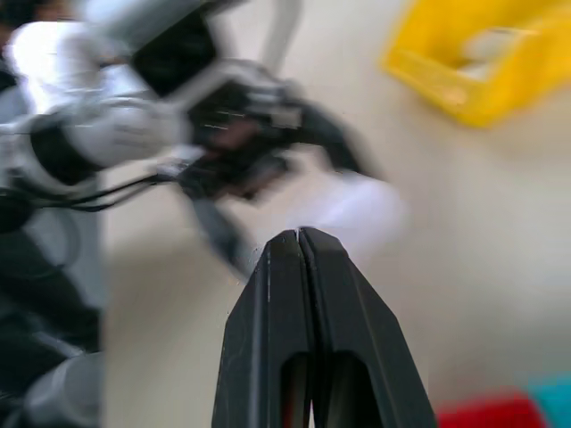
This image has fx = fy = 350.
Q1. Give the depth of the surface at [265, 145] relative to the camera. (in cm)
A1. about 18.1 cm

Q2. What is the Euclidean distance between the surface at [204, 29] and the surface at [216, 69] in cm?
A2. about 2.0 cm

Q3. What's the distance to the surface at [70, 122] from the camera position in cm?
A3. about 24.8 cm

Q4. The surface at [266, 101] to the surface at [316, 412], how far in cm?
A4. about 14.4 cm

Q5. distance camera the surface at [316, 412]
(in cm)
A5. about 6.6 cm

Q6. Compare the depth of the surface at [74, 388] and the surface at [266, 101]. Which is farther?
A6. the surface at [74, 388]

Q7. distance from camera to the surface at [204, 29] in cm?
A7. about 15.0 cm

